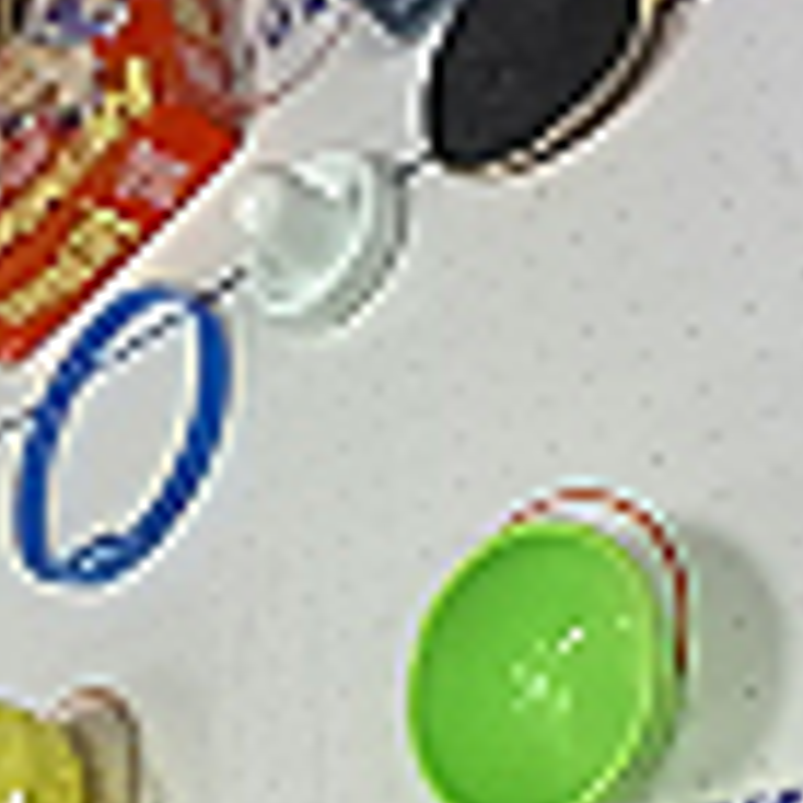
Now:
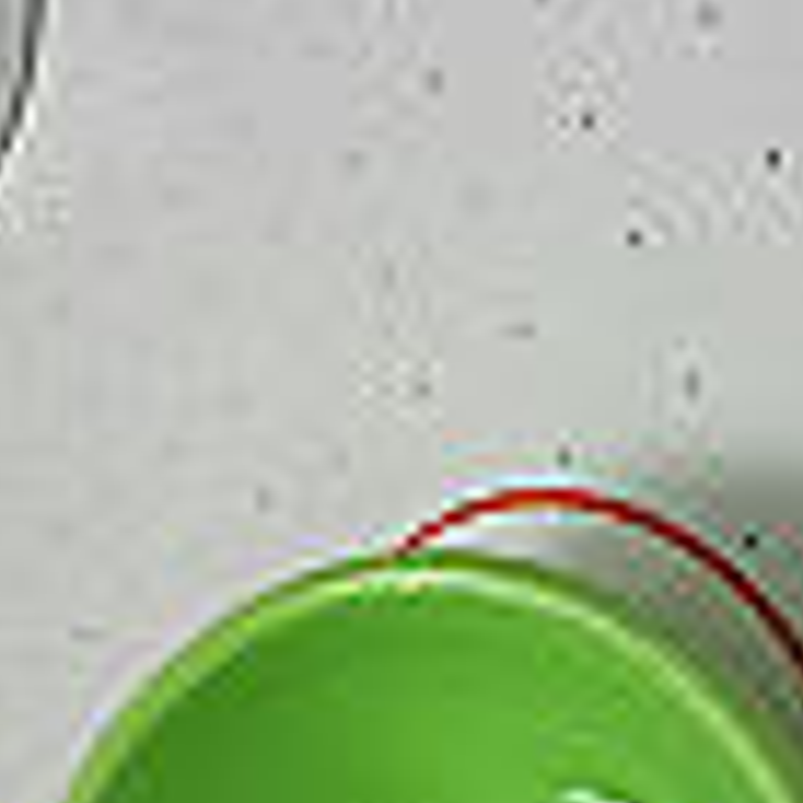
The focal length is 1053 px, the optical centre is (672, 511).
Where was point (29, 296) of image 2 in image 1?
[355, 376]
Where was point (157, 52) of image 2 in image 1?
[456, 282]
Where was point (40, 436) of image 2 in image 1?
[345, 443]
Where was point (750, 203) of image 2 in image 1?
[687, 397]
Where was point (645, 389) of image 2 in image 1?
[637, 457]
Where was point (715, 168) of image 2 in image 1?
[678, 383]
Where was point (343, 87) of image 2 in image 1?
[542, 319]
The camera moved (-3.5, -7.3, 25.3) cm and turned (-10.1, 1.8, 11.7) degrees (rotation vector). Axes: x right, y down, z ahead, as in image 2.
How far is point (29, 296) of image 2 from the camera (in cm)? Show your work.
Match in image 1: (355, 376)
Lens distortion: small
Without the rotation = (355, 376) rotated by (10.1, -1.8, -11.7) degrees = (266, 255)
Disparity in x = 266 − 29 = 237 px
Pixels from centre = 266 − 672 = -406 px
Depth = (focal length × move right − pixels from centre × move ahead) / disparity = (1053 × (-3.5) − (-406) × 25.3) / 237 = (-3685.5 − (-10271.8)) / 237 = 6586.3 / 237 = 27.8 cm
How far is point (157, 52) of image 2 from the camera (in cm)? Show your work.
Match in image 1: (456, 282)
Lens distortion: small
Without the rotation = (456, 282) rotated by (10.1, -1.8, -11.7) degrees = (345, 133)
Disparity in x = 345 − 157 = 188 px
Pixels from centre = 345 − 672 = -327 px
Depth = (focal length × move right − pixels from centre × move ahead) / disparity = (1053 × (-3.5) − (-327) × 25.3) / 188 = (-3685.5 − (-8273.1)) / 188 = 4587.6 / 188 = 24.4 cm
